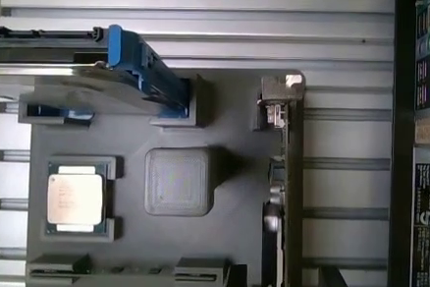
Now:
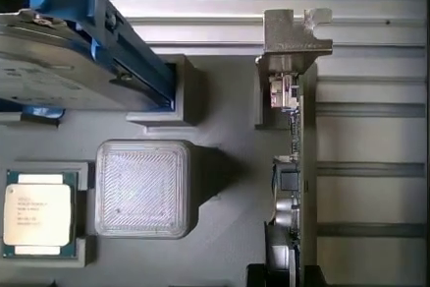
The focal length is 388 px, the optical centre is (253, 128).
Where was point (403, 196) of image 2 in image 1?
[373, 185]
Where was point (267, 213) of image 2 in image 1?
[264, 196]
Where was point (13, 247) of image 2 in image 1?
[55, 225]
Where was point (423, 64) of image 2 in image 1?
[391, 77]
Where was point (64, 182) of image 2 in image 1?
[96, 172]
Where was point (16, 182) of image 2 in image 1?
[56, 172]
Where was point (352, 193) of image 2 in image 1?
[331, 182]
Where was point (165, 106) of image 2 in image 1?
[179, 111]
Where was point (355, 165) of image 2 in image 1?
[333, 160]
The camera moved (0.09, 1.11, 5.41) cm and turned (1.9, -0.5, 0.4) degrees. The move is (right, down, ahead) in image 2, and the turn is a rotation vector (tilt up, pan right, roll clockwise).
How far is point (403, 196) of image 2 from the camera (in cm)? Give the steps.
Match in image 1: (373, 185)
Lens distortion: small
Without the rotation = (373, 185) rotated by (-1.9, 0.5, -0.4) degrees = (378, 198)
Shift in x = 378 - 403 = -25 px
Pixels from centre = 378 - 253 = 125 px
Depth = (focal length × move right - pixels from centre × move ahead) / shift = (388 × 0.09 - 125 × 5.41) / (-25) = (34.92 - 676.25) / (-25) = -641.33 / (-25) = 25.7 cm
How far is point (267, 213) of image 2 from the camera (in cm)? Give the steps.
Match in image 1: (264, 196)
Lens distortion: small
Without the rotation = (264, 196) rotated by (-1.9, 0.5, -0.4) degrees = (268, 209)
Shift in y = 209 - 213 = -4 px, too small to triangulate
Estimated depth ≈ 24.9 cm
